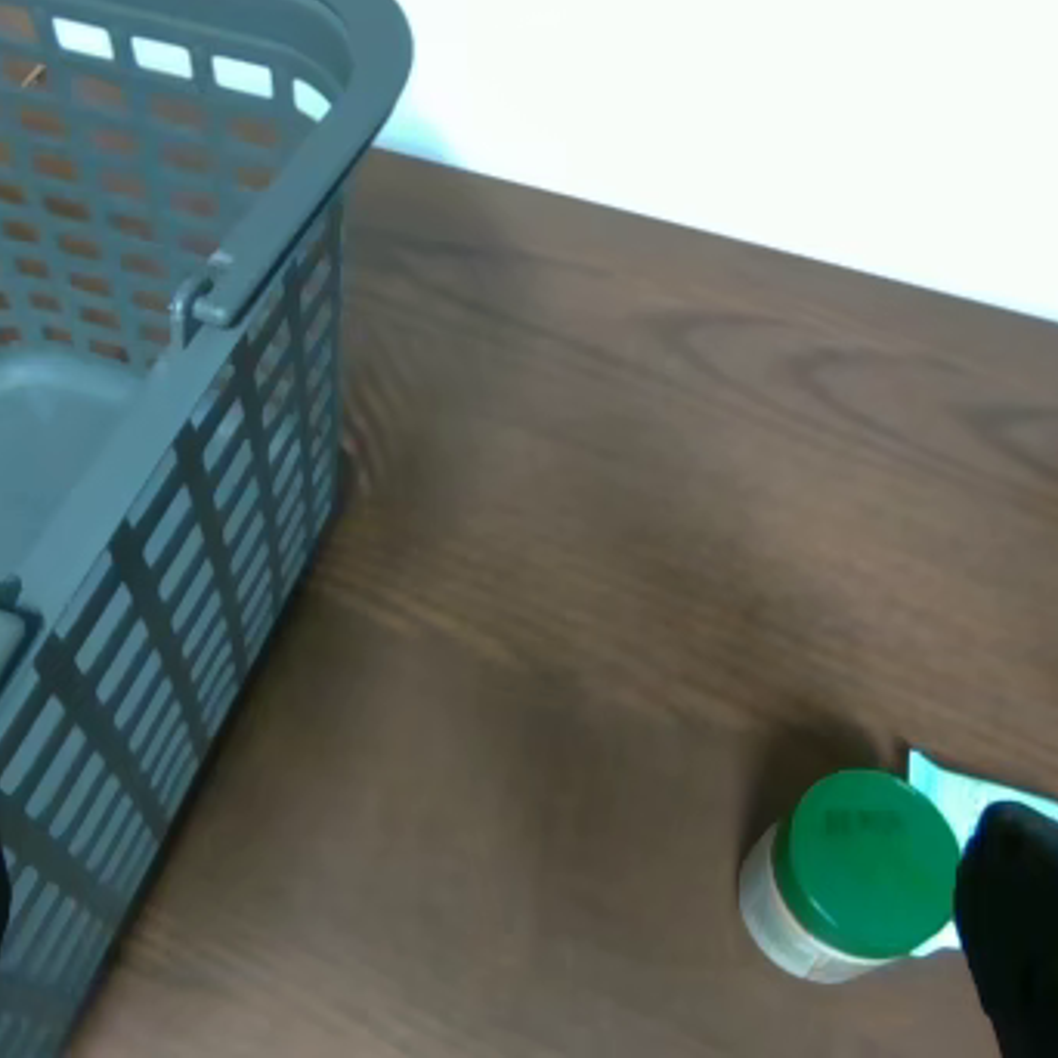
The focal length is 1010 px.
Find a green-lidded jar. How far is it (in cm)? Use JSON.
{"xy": [849, 870], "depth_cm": 37.3}
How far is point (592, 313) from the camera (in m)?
0.639
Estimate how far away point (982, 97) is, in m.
0.551
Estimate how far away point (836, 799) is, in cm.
38.6
